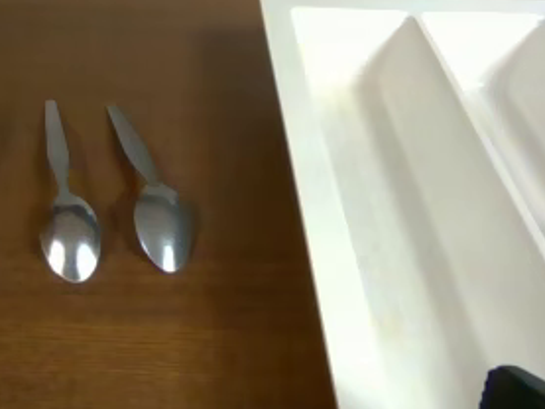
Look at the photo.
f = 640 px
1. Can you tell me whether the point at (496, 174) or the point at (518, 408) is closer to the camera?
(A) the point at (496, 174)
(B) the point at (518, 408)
(B)
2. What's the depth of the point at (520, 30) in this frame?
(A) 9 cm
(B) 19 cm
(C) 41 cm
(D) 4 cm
(C)
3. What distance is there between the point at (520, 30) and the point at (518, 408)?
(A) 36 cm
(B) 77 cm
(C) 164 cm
(A)
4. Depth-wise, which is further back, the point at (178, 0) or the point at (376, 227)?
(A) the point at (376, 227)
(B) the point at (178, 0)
(B)
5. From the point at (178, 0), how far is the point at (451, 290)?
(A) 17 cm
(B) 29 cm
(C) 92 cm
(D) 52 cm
(B)
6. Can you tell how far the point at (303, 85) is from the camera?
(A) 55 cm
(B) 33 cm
(B)
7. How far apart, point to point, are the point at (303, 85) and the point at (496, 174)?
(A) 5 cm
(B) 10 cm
(B)
